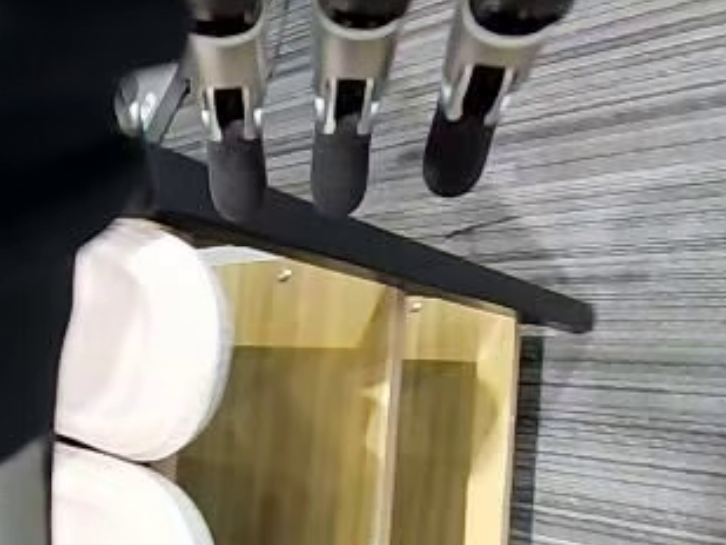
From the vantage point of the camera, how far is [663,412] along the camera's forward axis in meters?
0.649

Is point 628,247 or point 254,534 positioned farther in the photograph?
point 628,247

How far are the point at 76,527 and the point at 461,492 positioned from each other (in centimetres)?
36.9

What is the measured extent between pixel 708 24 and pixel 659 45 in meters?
0.035

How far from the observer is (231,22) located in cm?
12.6

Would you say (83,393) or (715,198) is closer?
(83,393)

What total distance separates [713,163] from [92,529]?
1.849ft

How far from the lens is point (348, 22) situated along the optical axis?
146mm

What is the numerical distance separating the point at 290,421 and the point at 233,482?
0.064 metres

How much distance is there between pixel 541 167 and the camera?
73.3 cm

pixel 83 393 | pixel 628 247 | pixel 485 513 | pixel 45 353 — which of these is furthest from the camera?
pixel 628 247

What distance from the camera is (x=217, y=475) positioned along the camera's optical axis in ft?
1.628

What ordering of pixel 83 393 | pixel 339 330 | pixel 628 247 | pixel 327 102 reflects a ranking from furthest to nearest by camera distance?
1. pixel 628 247
2. pixel 339 330
3. pixel 83 393
4. pixel 327 102

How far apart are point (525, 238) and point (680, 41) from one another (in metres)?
0.190

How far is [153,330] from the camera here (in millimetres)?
295

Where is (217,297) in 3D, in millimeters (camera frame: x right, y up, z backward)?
(-55, -9, -278)

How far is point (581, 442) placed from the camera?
0.674m

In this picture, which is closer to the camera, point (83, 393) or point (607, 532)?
point (83, 393)

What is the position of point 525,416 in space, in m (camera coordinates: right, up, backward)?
(0.143, -0.132, -0.702)

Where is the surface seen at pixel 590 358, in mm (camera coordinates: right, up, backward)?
(189, -76, -683)

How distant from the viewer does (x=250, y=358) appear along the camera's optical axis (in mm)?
500

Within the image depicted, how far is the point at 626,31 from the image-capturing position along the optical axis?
71.6 cm

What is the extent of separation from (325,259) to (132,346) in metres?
0.114
